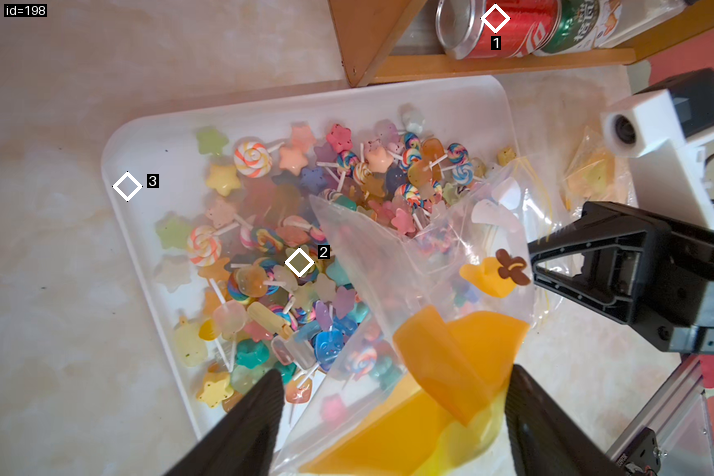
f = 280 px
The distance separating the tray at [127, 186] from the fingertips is 22 cm.
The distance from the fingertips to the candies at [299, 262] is 12 cm.
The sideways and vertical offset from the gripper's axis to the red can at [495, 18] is 9 cm right and 13 cm up.
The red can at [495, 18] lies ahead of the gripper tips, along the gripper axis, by 23 cm.
